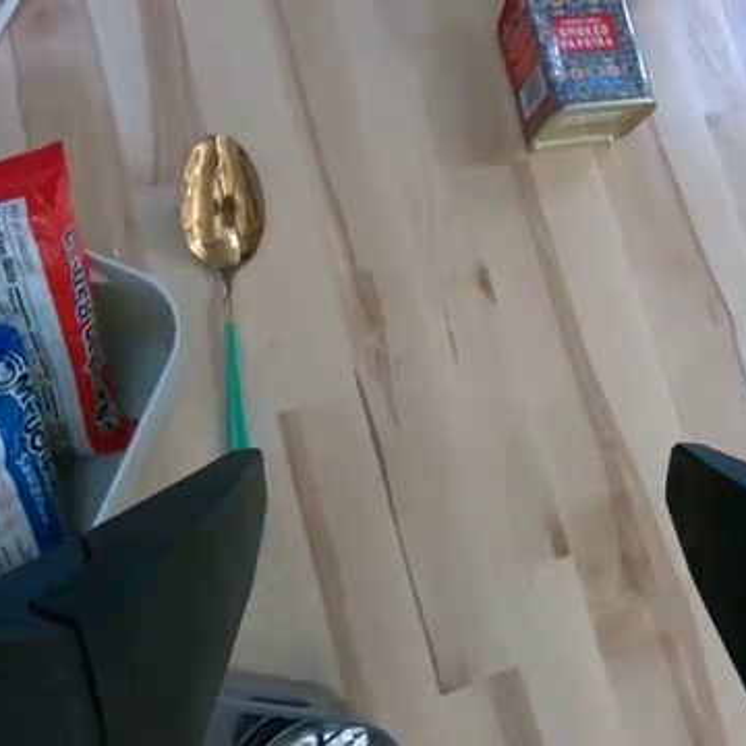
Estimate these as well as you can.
Report fingertip-to-small red tin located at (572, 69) range.
317 mm
please estimate depth for the green handle
335 mm
Must the jaws be moved left so they line up with the green handle? Yes or no?
yes
